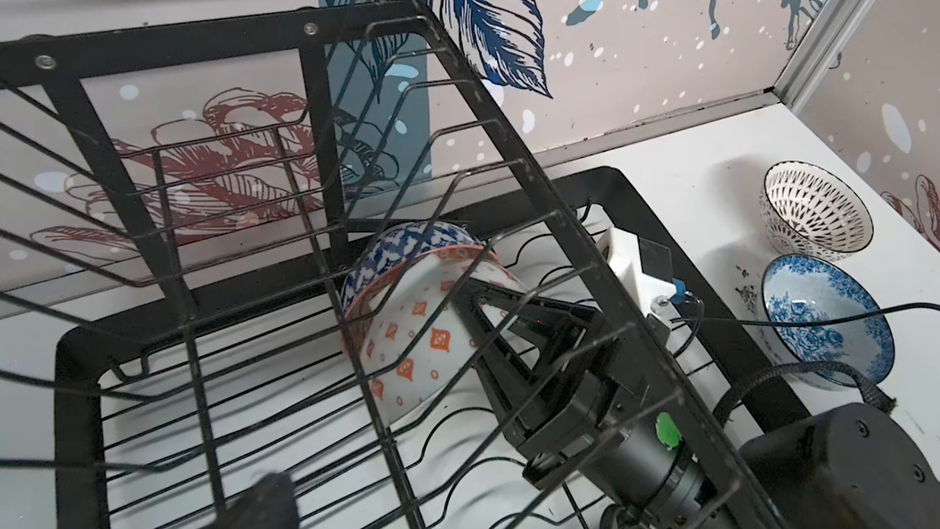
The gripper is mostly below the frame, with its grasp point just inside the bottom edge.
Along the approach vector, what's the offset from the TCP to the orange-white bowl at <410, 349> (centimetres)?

14.7

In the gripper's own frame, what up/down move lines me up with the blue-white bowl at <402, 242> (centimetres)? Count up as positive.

-7.8

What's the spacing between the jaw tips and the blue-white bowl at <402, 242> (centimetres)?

24.4

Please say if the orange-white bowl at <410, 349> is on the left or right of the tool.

left

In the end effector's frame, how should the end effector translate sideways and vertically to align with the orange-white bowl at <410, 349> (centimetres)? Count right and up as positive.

-6.8, -9.8

